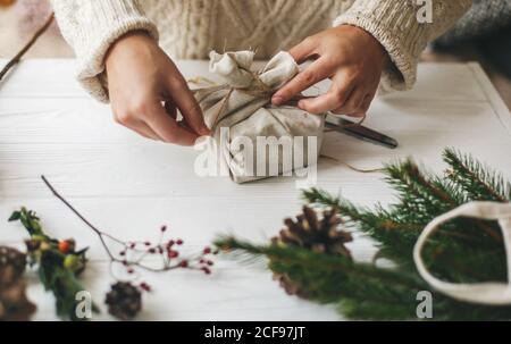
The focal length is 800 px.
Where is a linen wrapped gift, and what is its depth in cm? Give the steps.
Pixel: (257, 119)
Edges: (214, 51), (290, 175)
Apparent size = √((290 - 214)² + (175 - 51)²) = 145 px
Real size ≈ 16.8 cm
Depth = focal length × real size / apparent size = 800 × 16.8 / 145 = 92.7 cm
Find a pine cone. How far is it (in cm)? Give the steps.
Pixel: (311, 241)
Edges: (281, 285), (334, 211)
Apparent size = √((334 - 281)² + (285 - 211)²) = 91 px
Real size ≈ 9.0 cm
Depth = focal length × real size / apparent size = 800 × 9.0 / 91 = 79.1 cm
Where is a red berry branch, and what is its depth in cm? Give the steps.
Pixel: (139, 260)
Edges: (41, 176), (209, 274)
Apparent size = √((209 - 41)² + (274 - 176)²) = 194 px
Real size ≈ 20.2 cm
Depth = focal length × real size / apparent size = 800 × 20.2 / 194 = 83.3 cm
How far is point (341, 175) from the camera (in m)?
0.955
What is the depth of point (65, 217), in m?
0.877
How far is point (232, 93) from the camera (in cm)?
92.8
